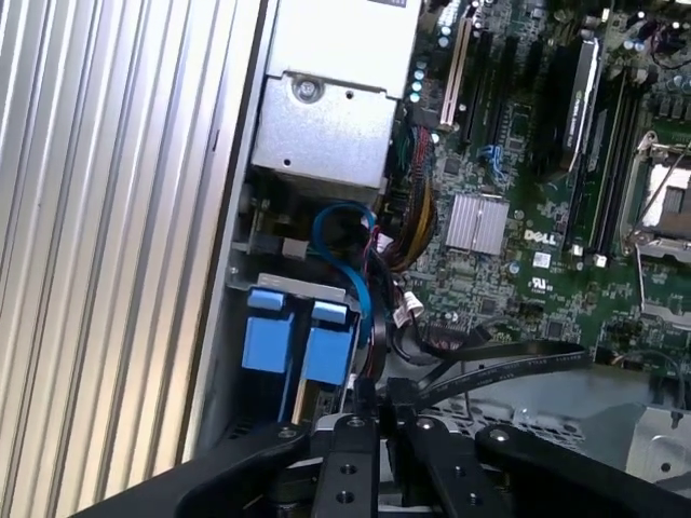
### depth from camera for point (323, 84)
19.9cm.

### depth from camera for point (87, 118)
36.3cm.

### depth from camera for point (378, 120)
19.9cm.

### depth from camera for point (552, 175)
28.5cm.

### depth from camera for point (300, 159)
20.0cm.

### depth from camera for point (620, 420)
28.1cm.

